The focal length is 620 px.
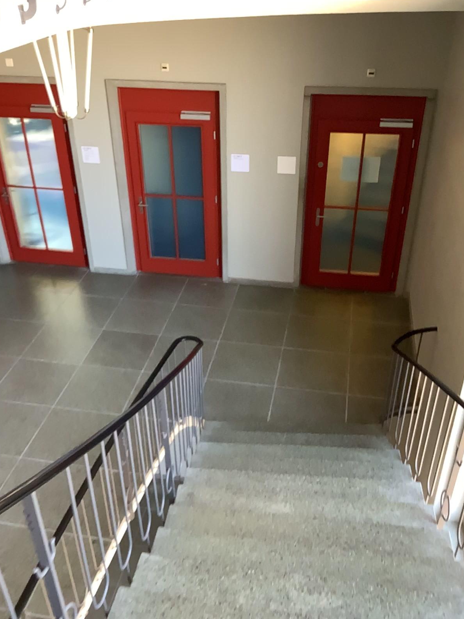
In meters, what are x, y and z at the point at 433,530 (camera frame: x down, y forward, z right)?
(1.27, 3.60, 1.16)

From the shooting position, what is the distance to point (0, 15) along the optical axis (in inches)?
104

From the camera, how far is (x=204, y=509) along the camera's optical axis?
3.74 m

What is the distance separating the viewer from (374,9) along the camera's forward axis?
3.99 m

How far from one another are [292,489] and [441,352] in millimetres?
1675

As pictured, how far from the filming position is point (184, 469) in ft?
13.9

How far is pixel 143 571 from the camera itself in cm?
303

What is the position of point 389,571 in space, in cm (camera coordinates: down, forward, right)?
(130, 311, 78)

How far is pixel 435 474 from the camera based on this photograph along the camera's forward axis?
4030 millimetres

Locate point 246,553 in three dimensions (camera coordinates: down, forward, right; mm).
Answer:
(1267, 3244, 72)

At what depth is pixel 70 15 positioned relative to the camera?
322 cm

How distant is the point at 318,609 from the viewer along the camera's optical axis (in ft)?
8.99

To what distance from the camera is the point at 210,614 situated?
264 cm
